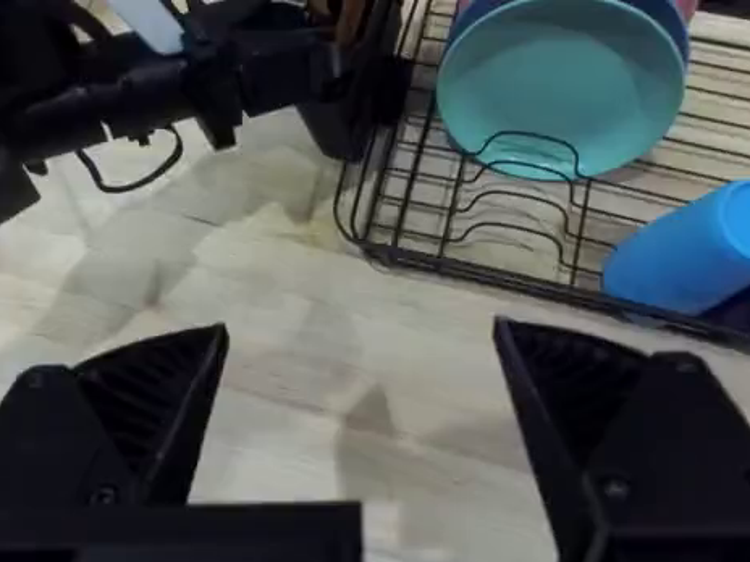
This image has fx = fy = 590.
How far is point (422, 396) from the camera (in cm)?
48.4
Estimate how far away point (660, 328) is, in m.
0.489
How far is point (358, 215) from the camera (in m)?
0.528
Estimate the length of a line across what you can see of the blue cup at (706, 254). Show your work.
Real span ≈ 6.5 cm
Opposite edges: (682, 209), (729, 295)
Span in pixels = sqrt((729 - 682)^2 + (295 - 209)^2) = 98 px
